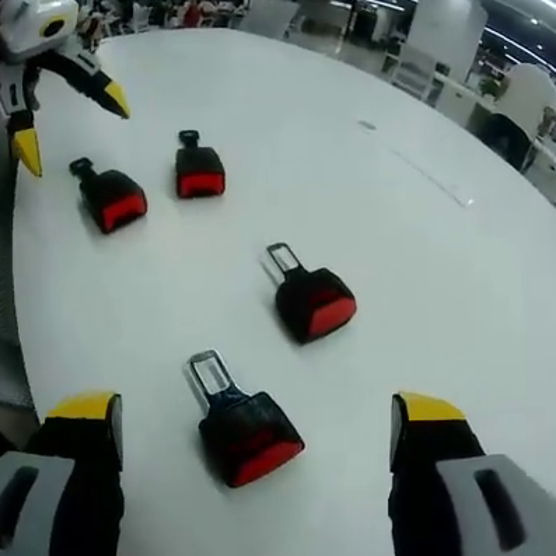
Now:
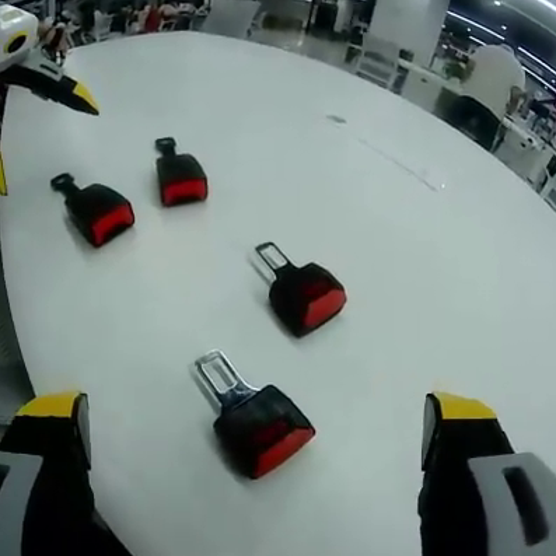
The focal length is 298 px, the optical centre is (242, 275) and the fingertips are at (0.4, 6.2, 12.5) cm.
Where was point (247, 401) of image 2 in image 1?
[236, 405]
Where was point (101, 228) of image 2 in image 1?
[112, 215]
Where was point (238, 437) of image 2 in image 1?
[222, 441]
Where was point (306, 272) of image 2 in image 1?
[316, 277]
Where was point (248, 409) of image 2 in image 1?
[236, 414]
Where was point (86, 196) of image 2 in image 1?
[101, 182]
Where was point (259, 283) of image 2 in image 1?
[267, 284]
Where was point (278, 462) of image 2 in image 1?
[261, 473]
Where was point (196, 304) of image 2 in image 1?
[199, 300]
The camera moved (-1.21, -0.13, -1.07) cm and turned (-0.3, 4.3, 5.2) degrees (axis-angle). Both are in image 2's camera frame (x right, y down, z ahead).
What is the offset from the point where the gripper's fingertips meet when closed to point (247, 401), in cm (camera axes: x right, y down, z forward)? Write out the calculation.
Match in image 1: (236, 405)
Lens distortion: small
Without the rotation = (236, 405) rotated by (0.3, -4.3, -5.2) degrees = (225, 405)
Parallax in x = 225 − 247 = -22 px
Pixels from centre = 225 − 242 = -17 px
Depth = (focal length × move right − pixels from centre × move ahead) ÷ parallax = (298 × (-1.21) − (-17) × (-1.07)) ÷ (-22) = (-360.58 − 18.19) ÷ (-22) = -378.77 ÷ (-22) = 17.2 cm
Right of the camera ≈ 0.3 cm
Down from the camera ≈ 7.8 cm
Offset = (right, down, depth) − fingertips = (0.3, 7.8, 17.2) − (0.4, 6.2, 12.5) = (-0.1, 1.6, 4.7) cm
Between the fingers? no
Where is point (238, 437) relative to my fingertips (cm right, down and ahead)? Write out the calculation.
Match in image 1: (222, 441)
Lens distortion: large, but it mostly cancels out here
Without the rotation = (222, 441) rotated by (0.3, -4.3, -5.2) degrees = (215, 442)
Parallax in x = 215 − 238 = -23 px
Pixels from centre = 215 − 242 = -27 px
Depth = (focal length × move right − pixels from centre × move ahead) ÷ parallax = (298 × (-1.21) − (-27) × (-1.07)) ÷ (-23) = (-360.58 − 28.89) ÷ (-23) = -389.47 ÷ (-23) = 16.9 cm
Right of the camera ≈ -0.3 cm
Down from the camera ≈ 10.3 cm
Offset = (right, down, depth) − fingertips = (-0.3, 10.3, 16.9) − (0.4, 6.2, 12.5) = (-0.7, 4.1, 4.4) cm
Between the fingers? no
